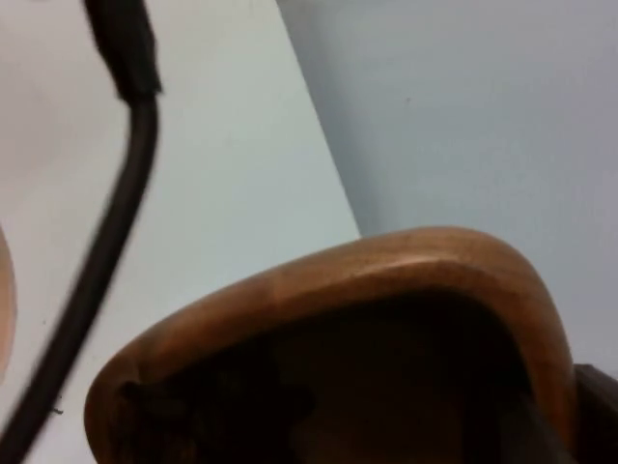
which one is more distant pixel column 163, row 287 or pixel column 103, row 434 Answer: pixel column 163, row 287
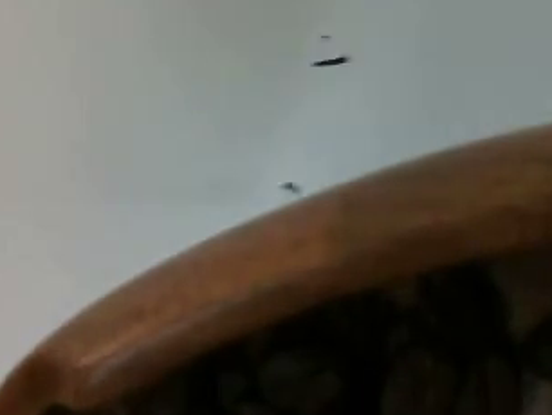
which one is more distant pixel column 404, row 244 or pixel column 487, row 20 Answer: pixel column 487, row 20
